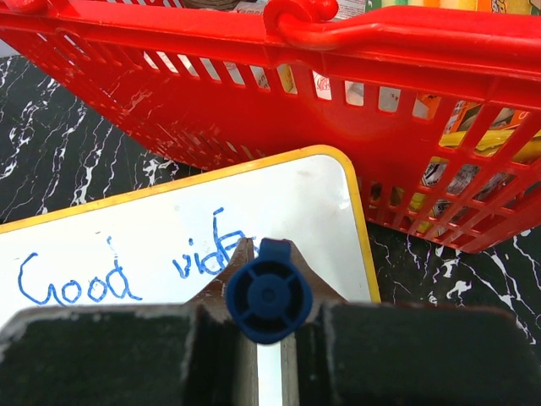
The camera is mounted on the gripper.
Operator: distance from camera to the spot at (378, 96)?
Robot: 142 millimetres.
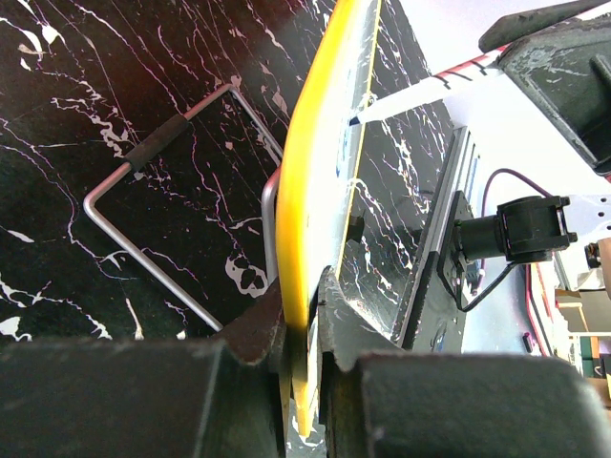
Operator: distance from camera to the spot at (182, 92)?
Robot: 249 millimetres.
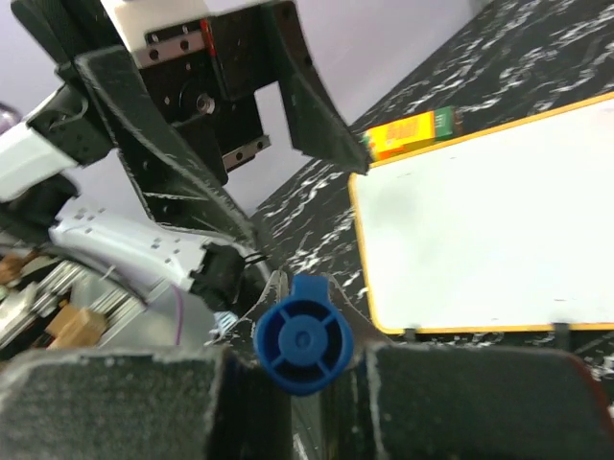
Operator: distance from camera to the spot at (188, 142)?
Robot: 229 millimetres.
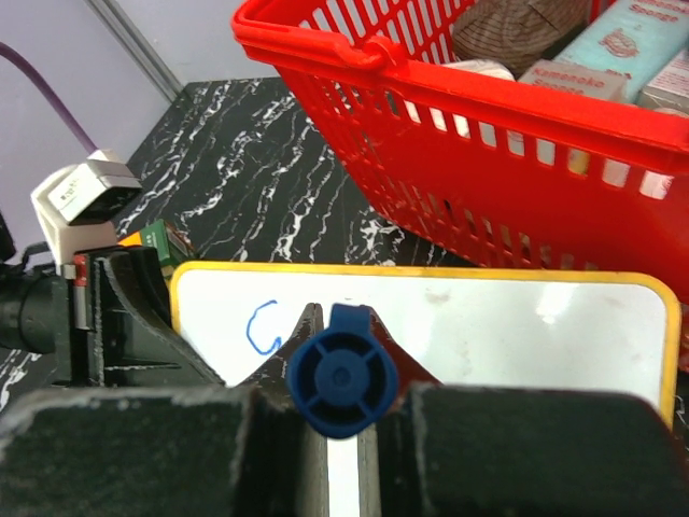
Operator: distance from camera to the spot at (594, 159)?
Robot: 178 millimetres.
